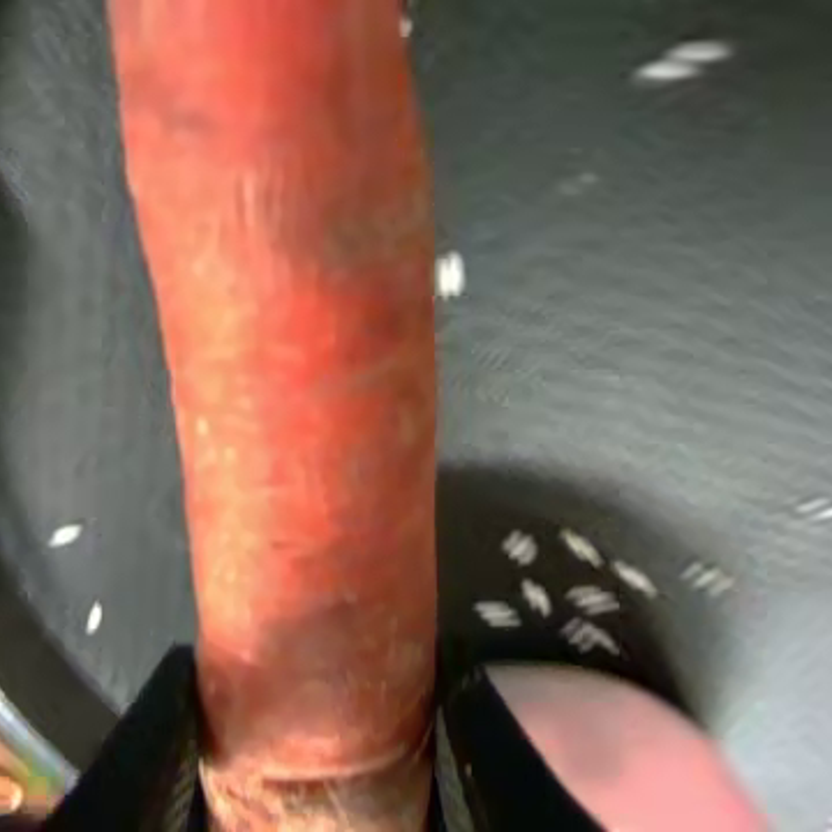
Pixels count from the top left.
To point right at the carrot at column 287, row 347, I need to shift 0.2 centimeters left and 4.9 centimeters up.
